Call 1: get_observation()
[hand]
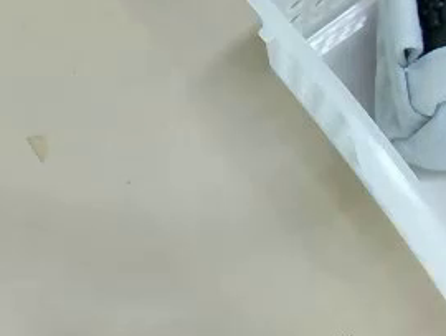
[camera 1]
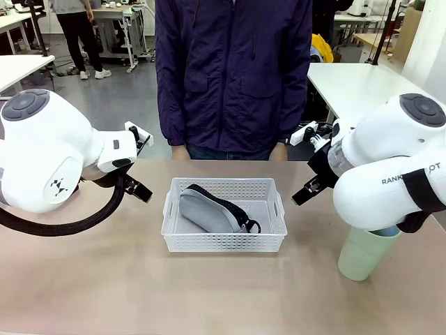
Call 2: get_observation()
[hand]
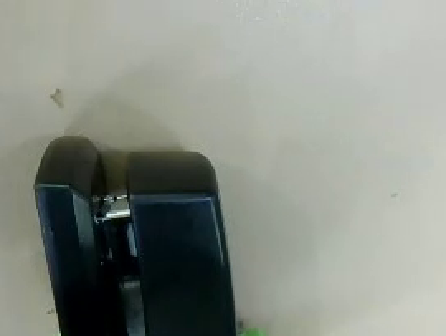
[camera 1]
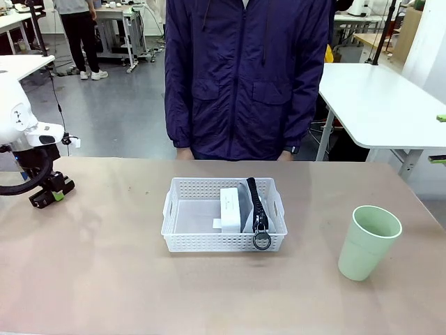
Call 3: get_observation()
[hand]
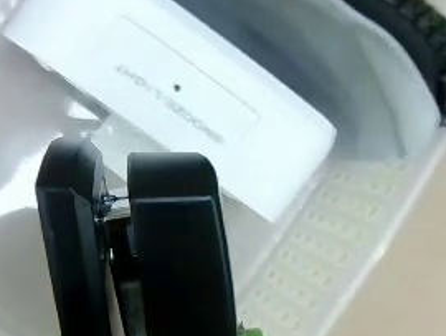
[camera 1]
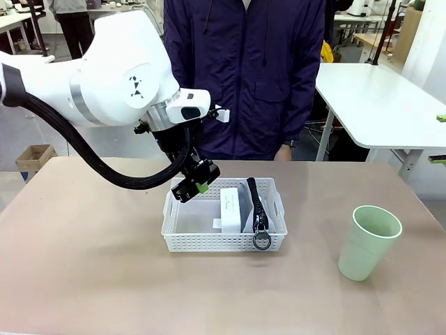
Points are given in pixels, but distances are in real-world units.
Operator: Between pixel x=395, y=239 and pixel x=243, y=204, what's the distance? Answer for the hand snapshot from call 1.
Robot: 65 mm
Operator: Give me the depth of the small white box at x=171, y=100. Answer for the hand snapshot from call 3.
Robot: 220 mm
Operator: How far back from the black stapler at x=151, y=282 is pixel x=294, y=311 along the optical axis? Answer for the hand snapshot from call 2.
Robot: 40 mm
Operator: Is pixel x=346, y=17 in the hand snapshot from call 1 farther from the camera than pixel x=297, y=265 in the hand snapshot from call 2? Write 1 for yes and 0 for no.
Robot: 1
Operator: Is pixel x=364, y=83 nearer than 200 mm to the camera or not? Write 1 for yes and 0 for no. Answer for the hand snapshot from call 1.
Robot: 0
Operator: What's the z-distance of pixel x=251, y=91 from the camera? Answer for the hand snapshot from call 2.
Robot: 136 mm
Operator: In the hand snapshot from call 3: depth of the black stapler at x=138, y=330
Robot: 125 mm
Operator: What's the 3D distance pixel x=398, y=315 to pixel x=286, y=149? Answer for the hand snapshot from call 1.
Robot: 83 mm
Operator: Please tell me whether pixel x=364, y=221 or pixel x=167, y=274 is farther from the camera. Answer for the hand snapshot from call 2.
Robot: pixel x=364, y=221
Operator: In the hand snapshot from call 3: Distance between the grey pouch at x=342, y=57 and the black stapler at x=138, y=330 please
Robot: 147 mm
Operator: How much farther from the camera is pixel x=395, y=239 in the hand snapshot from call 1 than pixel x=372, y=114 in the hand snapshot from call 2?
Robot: 99 mm
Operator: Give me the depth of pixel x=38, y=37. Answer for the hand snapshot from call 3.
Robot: 208 mm
